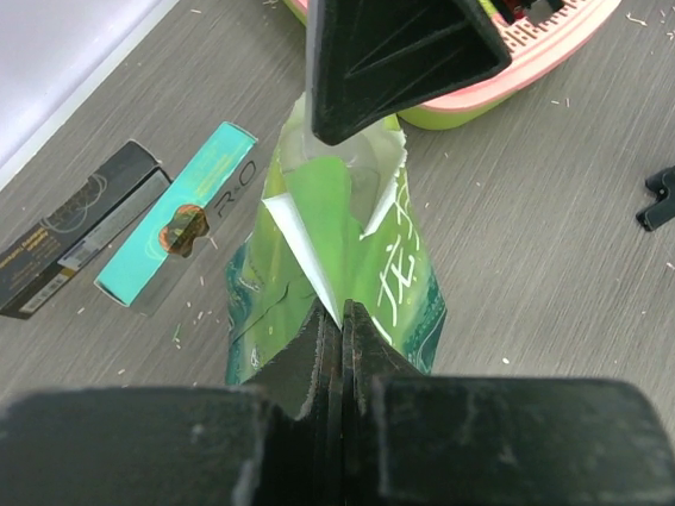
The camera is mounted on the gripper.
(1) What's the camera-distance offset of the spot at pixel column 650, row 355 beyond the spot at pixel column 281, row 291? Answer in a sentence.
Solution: The depth gap between the spot at pixel column 281, row 291 and the farther spot at pixel column 650, row 355 is 18.2 cm.
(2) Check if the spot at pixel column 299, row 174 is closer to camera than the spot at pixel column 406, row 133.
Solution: Yes
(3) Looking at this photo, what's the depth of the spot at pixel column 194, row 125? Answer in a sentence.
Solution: From where the picture was taken, the spot at pixel column 194, row 125 is about 49.9 cm away.
